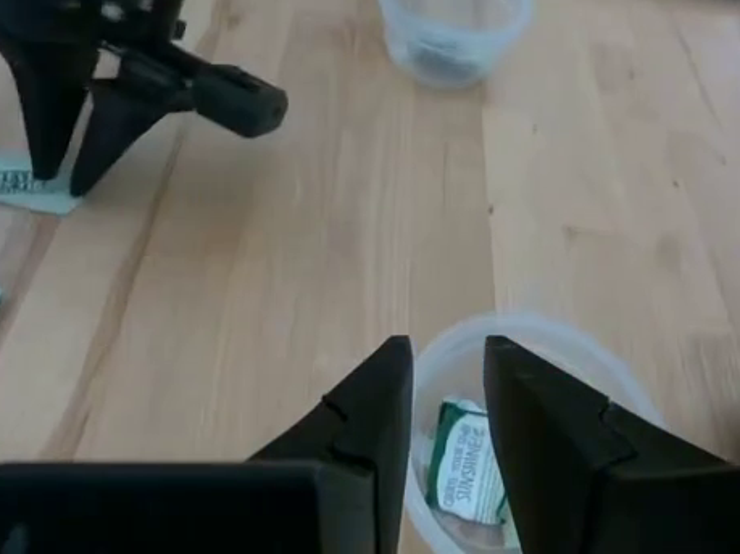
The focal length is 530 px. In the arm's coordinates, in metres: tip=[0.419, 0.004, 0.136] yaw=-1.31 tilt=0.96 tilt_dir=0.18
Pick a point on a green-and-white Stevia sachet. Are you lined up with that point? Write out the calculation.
Green-and-white Stevia sachet: at (465, 482)
Going straight down, the gripper lands at: (381, 493)
Gap right in the picture ~ 0.035 m
Gap up in the picture ~ 0.003 m
Picture right, in the arm's axes = (cos(yaw), sin(yaw)) = (cos(-1.31), sin(-1.31)) = (0.258, -0.966)
Picture up, in the arm's axes = (-sin(yaw), cos(yaw)) = (0.966, 0.258)
Move = gap right * picture right + gap up * picture up = 0.035 * (0.258, -0.966) + 0.003 * (0.966, 0.258) = (0.012, -0.033) m
Goal = tip + move = (0.419, 0.004) + (0.012, -0.033) = (0.431, -0.029) m
Length of the move = sqrt(0.012**2 + (-0.033)**2) = 0.035 m
Lined up (within 0.02 m)? 0.035 >= 0.02, so no
